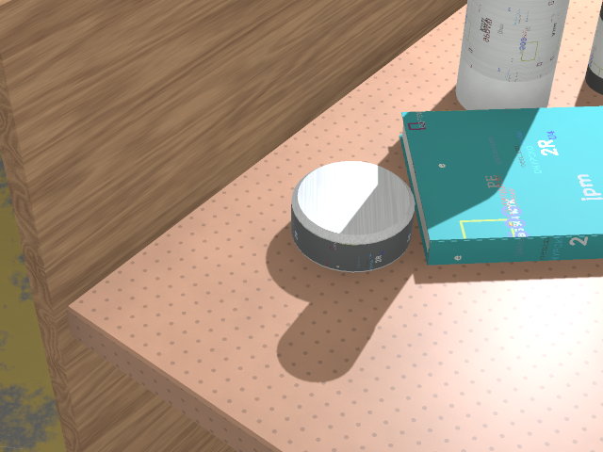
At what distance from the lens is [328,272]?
2.472 feet

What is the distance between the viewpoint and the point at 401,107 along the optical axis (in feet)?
2.93

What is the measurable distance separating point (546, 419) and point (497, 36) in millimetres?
307

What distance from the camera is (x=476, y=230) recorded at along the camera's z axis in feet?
2.47

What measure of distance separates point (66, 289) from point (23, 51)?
184 millimetres

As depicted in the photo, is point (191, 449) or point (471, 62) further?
point (191, 449)

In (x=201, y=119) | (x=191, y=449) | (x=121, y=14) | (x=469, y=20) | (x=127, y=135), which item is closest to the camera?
(x=121, y=14)

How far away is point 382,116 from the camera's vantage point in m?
0.88

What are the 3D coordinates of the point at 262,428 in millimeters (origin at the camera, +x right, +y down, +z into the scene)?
(-23, 121, 657)

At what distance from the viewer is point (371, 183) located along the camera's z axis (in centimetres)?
76.9

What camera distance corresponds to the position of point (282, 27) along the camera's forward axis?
78.4 centimetres

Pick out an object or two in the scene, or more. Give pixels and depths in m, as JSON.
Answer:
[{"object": "can", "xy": [352, 217], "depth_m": 0.743}]

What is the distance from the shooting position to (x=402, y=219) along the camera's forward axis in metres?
0.74

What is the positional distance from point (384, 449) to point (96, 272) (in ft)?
0.75

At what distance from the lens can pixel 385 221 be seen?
74.0 cm

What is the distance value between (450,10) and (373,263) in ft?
1.11

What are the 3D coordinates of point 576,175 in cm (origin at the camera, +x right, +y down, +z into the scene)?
(19.8, -3.6, 79.7)
